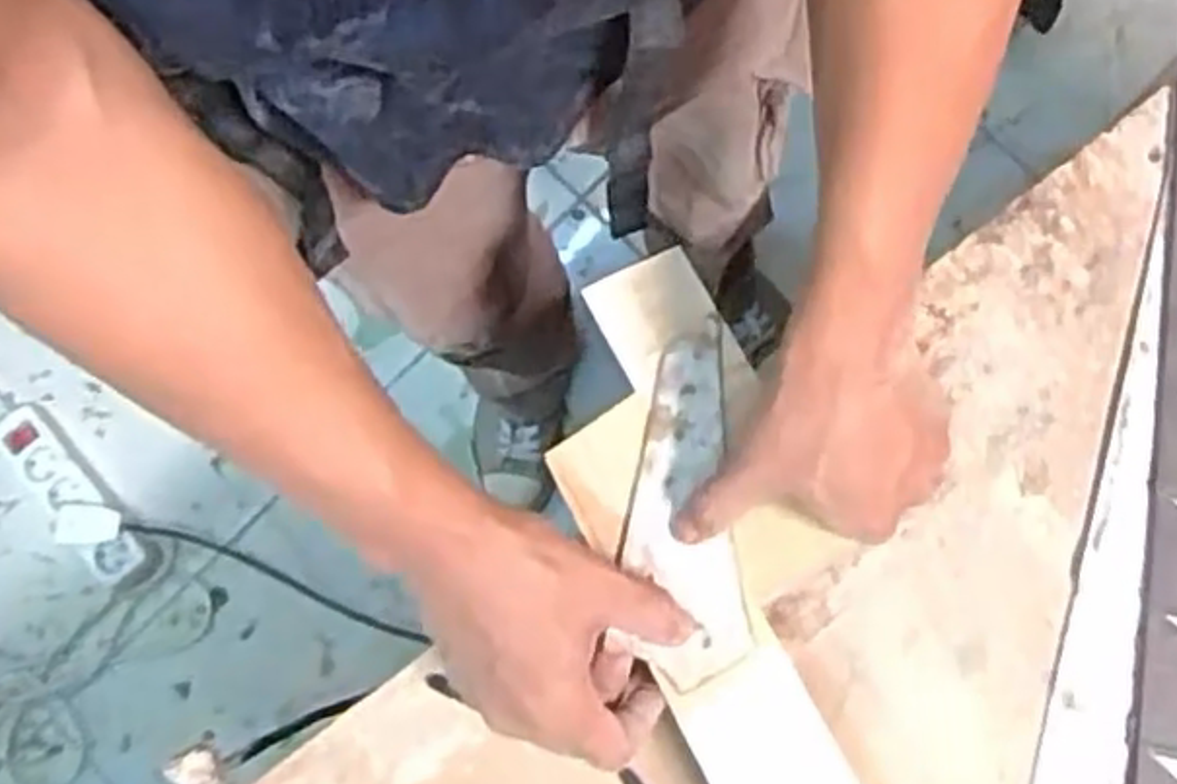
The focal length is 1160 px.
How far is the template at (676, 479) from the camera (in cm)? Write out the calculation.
Edge pixels: (660, 357), (698, 688)
Physical size ≈ 16.4 cm
Apparent size = sqrt((698 - 660)^2 + (688 - 357)^2) = 333 px
Depth = focal length * physical size / apparent size = 1160 * 16.4 / 333 = 57.1 cm
